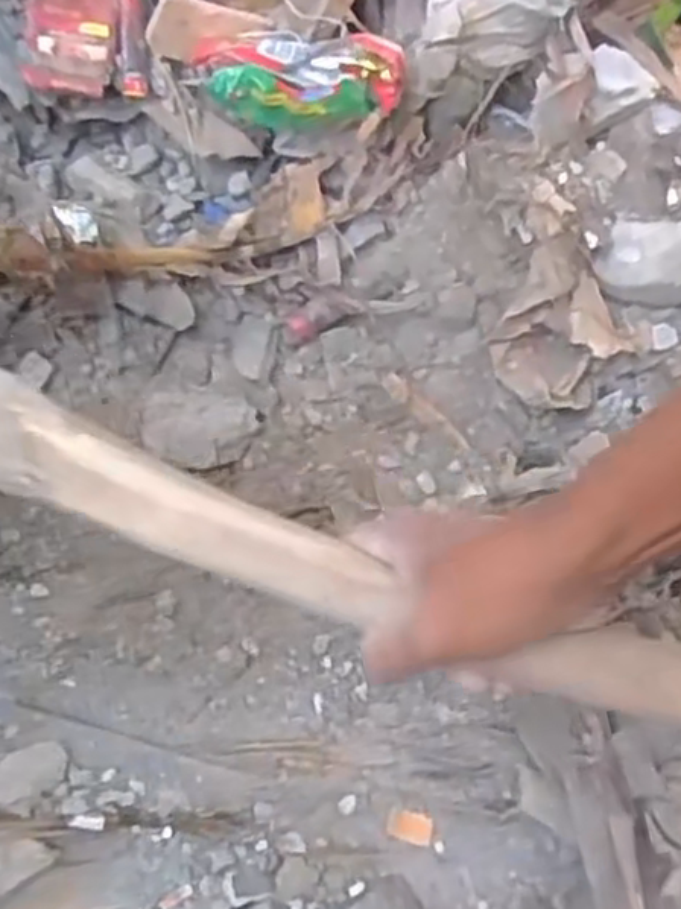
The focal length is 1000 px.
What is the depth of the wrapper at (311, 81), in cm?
86.8
